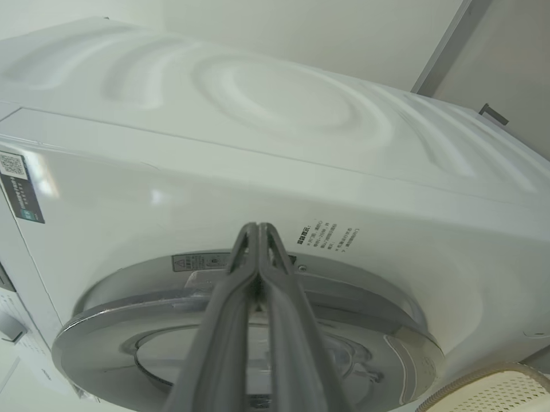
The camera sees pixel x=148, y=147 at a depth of 18 cm.
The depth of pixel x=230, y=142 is 20 cm.
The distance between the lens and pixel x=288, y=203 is 19 cm.
